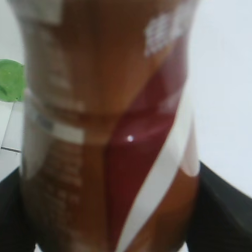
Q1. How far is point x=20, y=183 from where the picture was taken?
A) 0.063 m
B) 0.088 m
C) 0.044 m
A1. B)

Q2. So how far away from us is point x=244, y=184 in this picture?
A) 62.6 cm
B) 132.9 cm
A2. A)

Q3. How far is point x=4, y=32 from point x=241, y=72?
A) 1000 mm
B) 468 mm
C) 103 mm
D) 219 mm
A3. B)

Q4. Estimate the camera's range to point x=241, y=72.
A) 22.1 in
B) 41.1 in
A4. A)

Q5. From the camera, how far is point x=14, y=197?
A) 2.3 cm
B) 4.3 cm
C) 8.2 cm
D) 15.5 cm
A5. C)

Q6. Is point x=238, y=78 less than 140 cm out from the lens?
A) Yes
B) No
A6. A)

